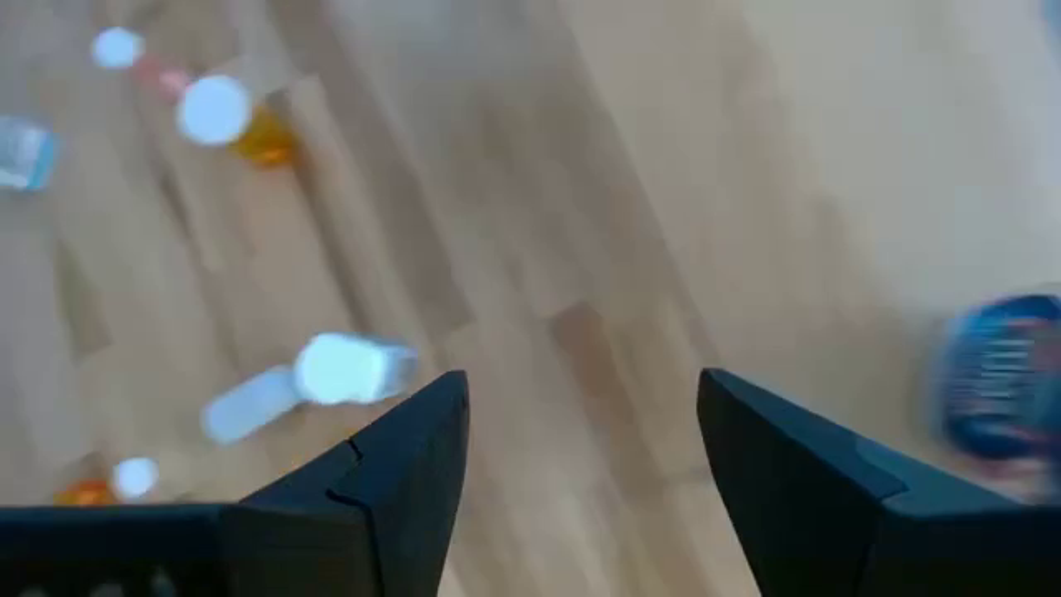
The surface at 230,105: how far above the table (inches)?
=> 2.6 inches.
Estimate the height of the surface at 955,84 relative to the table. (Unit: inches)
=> 6.2 inches.
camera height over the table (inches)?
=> 15.6 inches.
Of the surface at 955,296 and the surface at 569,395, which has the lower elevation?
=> The surface at 569,395.
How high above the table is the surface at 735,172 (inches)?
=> 6.1 inches.
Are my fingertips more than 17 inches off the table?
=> Nope.
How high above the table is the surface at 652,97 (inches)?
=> 6.1 inches.
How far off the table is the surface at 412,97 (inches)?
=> 0.0 inches.
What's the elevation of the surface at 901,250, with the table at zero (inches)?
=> 6.2 inches.
